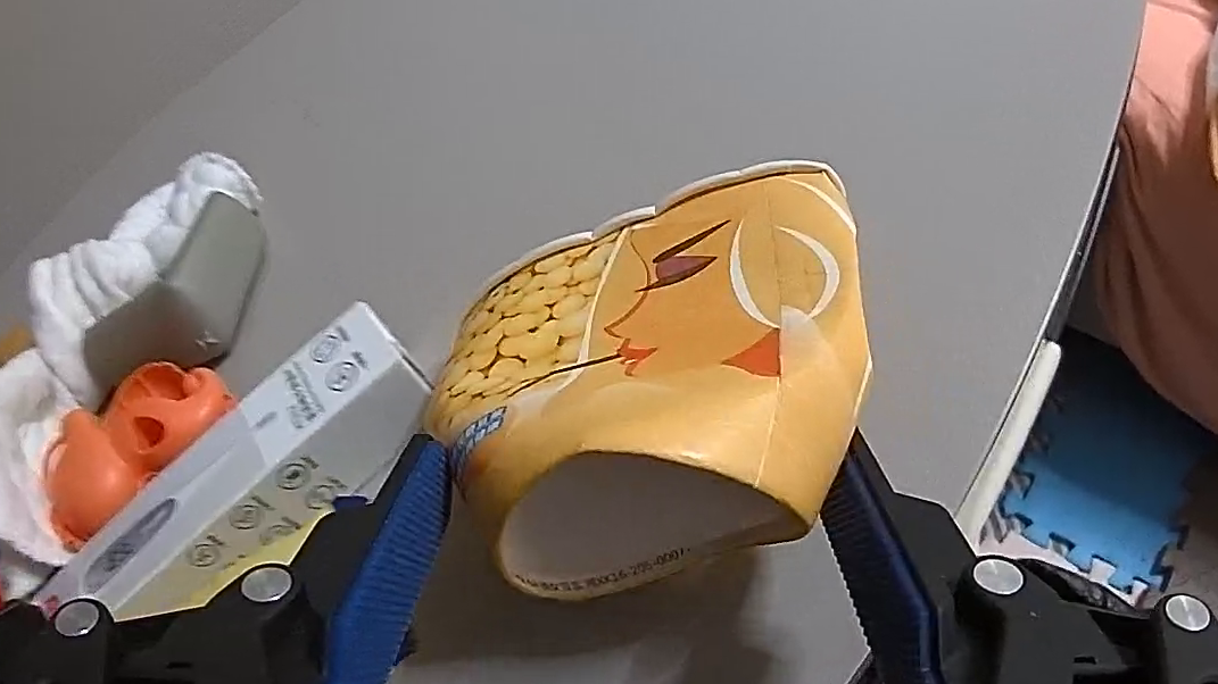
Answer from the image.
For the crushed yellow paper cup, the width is 0.071 m.
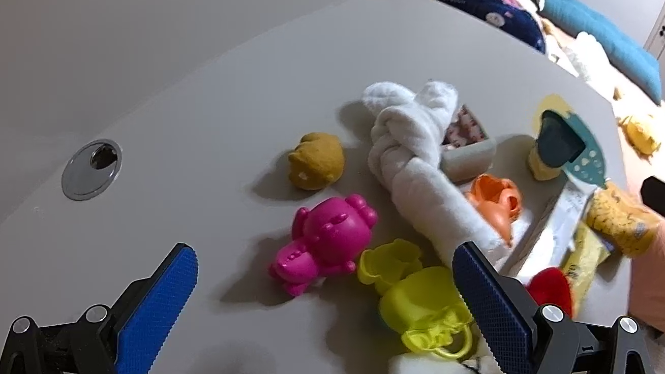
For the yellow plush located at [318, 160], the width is 0.037 m.
